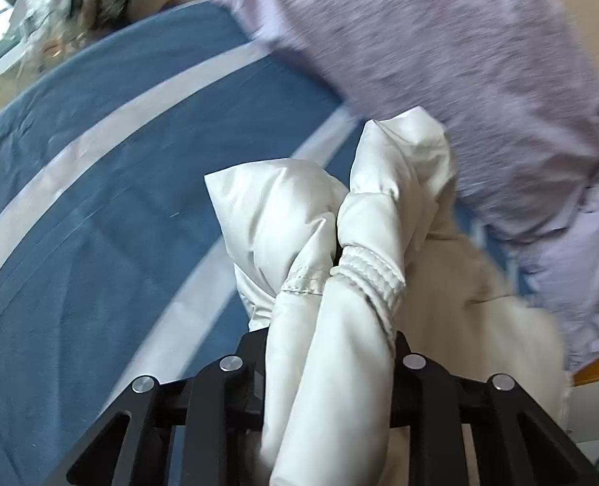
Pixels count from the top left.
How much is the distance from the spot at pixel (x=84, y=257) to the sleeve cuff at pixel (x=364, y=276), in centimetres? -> Around 15.8 cm, point to point.
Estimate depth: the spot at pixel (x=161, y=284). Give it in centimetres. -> I'd say 16.0 cm.
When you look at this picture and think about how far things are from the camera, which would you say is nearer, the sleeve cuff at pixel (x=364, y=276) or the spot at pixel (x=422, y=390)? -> I'd say the spot at pixel (x=422, y=390).
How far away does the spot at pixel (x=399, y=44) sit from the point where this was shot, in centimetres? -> 25.3 cm from the camera.
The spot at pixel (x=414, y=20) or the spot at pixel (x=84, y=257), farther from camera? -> My answer is the spot at pixel (x=414, y=20).
